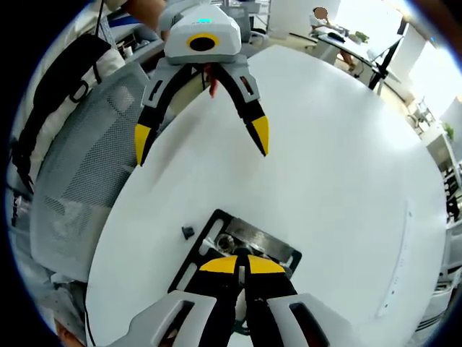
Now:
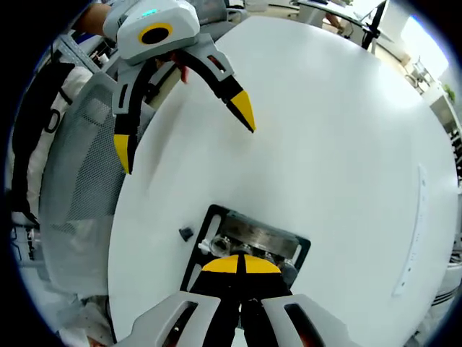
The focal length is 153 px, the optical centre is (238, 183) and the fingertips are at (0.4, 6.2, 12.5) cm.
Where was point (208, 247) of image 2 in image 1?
[212, 244]
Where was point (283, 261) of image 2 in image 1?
[279, 263]
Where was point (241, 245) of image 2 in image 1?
[243, 245]
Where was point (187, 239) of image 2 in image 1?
[188, 237]
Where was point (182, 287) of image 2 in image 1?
[171, 288]
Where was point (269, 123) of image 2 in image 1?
[278, 147]
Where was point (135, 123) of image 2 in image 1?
[159, 120]
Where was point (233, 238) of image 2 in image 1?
[236, 238]
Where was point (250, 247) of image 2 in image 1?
[251, 248]
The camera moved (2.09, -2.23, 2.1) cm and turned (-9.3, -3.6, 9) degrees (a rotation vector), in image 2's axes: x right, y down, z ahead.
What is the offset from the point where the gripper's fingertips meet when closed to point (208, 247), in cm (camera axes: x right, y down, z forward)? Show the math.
Match in image 1: (212, 244)
Lens distortion: small
Without the rotation = (212, 244) rotated by (9.3, 3.6, -9) degrees = (230, 219)
Disparity in y = 219 - 247 = -28 px
Pixels from centre = 219 - 183 = 36 px
Depth = (focal length * move down - pixels from centre * move ahead) / disparity = (153 * (-2.23) - 36 * 2.1) / (-28) = (-341.19 - 75.6) / (-28) = -416.79 / (-28) = 14.9 cm
Right of the camera ~ -3.2 cm
Down from the camera ~ 6.8 cm
Offset = (right, down, depth) - fingertips = (-3.2, 6.8, 14.9) - (0.4, 6.2, 12.5) = (-3.6, 0.6, 2.4) cm
Would closing now pinch that exact spot? no
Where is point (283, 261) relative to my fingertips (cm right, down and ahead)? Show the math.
Match in image 1: (279, 263)
Lens distortion: noticeable, but triangulation still works here
Without the rotation = (279, 263) rotated by (9.3, 3.6, -9) degrees = (296, 227)
Disparity in y = 227 - 261 = -34 px
Pixels from centre = 227 - 183 = 44 px
Depth = (focal length * move down - pixels from centre * move ahead) / disparity = (153 * (-2.23) - 44 * 2.1) / (-34) = (-341.19 - 92.4) / (-34) = -433.59 / (-34) = 12.8 cm
Right of the camera ~ 4.2 cm
Down from the camera ~ 7.5 cm
Offset = (right, down, depth) - fingertips = (4.2, 7.5, 12.8) - (0.4, 6.2, 12.5) = (3.8, 1.3, 0.3) cm
Would closing now pinch that exact spot? maybe
